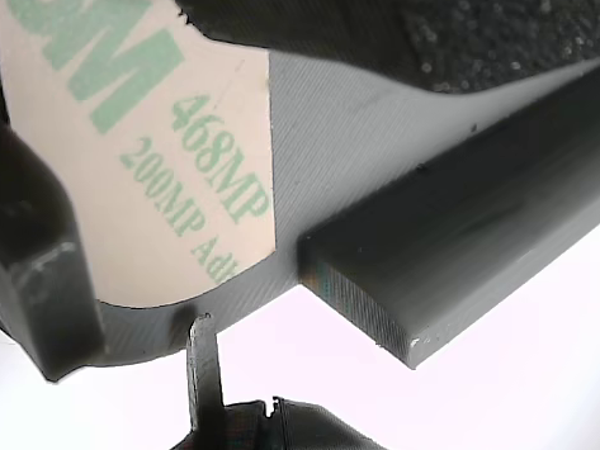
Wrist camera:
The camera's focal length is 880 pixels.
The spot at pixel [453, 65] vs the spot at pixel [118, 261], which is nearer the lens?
the spot at pixel [453, 65]
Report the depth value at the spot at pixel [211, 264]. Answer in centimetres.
10.5 cm
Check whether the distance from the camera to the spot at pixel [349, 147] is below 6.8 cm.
no
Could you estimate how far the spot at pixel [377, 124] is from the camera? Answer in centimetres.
11.6 cm
